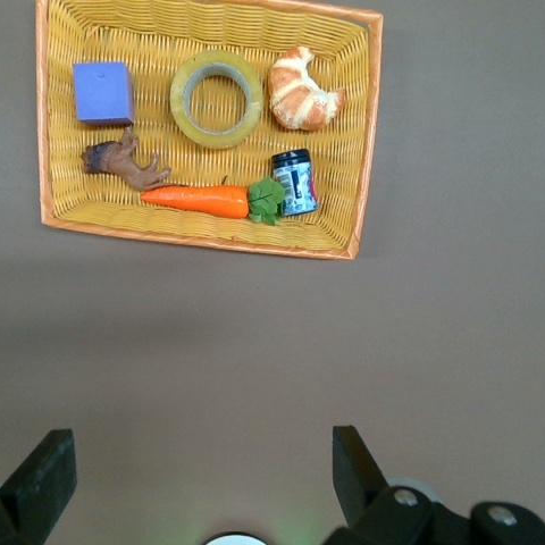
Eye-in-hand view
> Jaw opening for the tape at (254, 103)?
Around 11.2 centimetres across.
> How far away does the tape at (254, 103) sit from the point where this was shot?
It's about 52.6 centimetres away.
